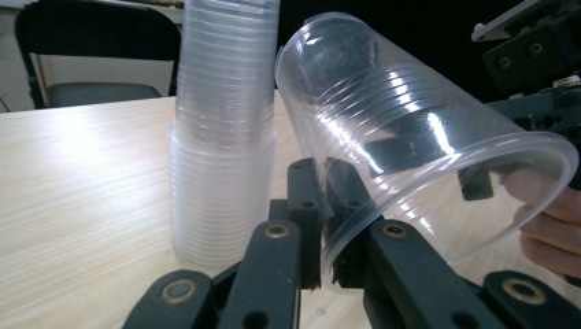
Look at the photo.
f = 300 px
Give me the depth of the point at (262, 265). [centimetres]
6.1 cm.
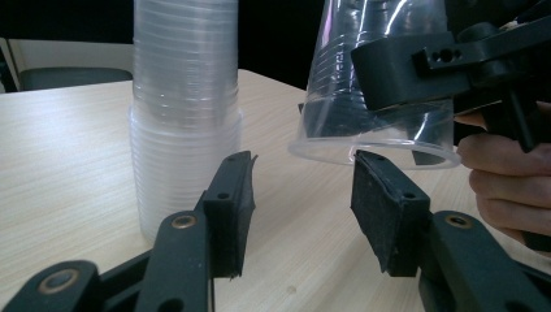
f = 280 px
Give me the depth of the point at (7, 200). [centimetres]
21.6 cm.
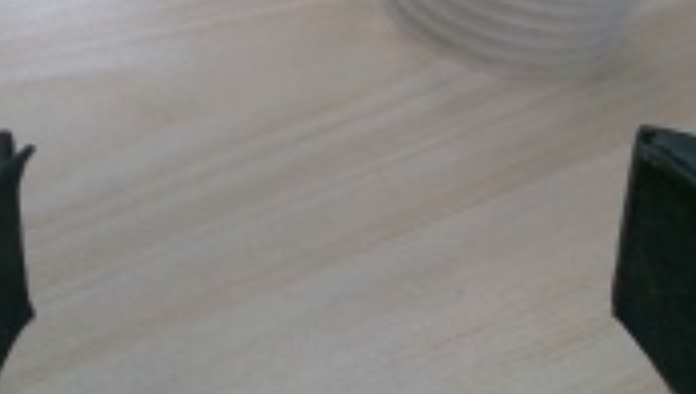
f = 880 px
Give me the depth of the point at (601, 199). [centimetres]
20.9 cm.
